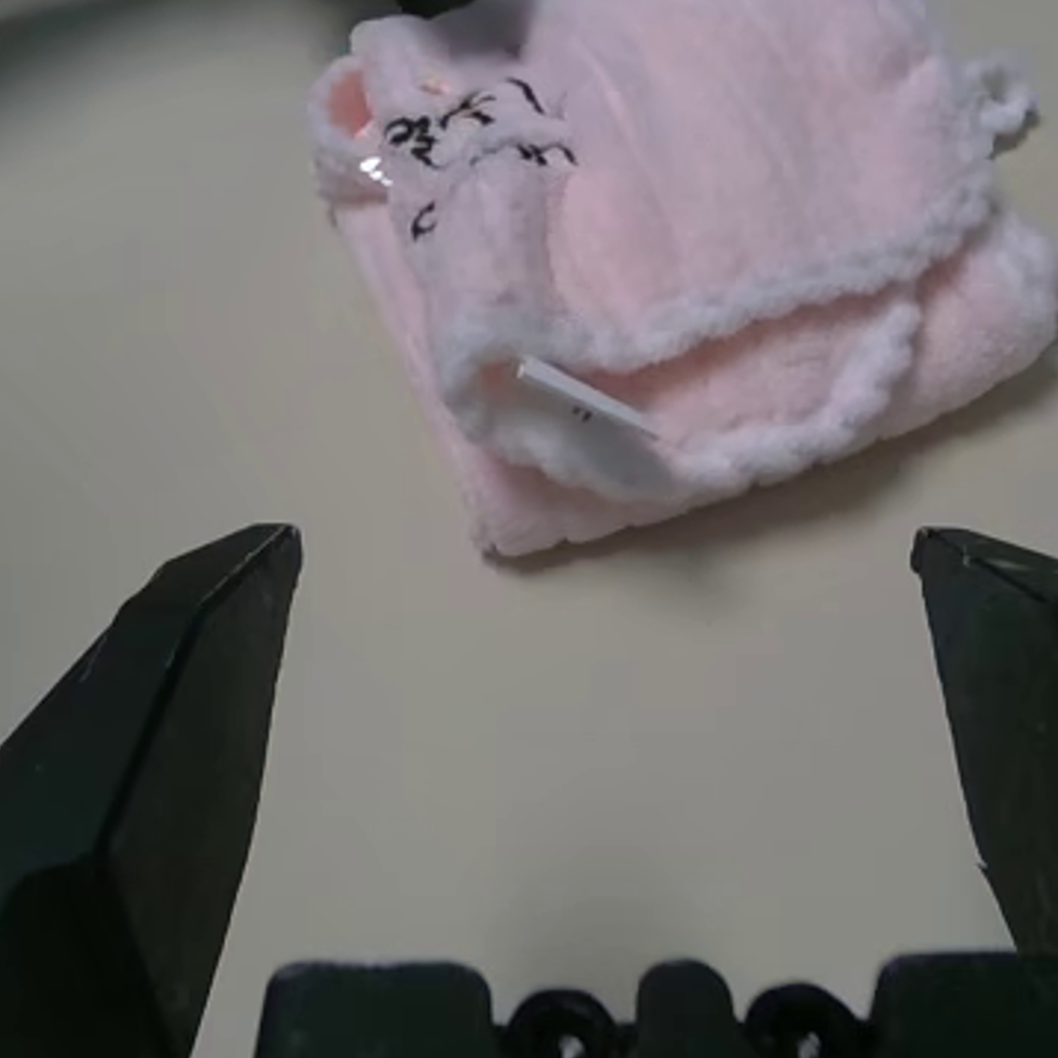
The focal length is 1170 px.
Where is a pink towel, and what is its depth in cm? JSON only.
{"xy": [684, 172], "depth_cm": 23.4}
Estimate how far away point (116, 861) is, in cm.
7.9
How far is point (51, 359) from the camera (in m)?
0.287
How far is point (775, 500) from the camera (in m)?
0.233
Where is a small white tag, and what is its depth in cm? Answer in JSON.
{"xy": [592, 403], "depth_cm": 19.9}
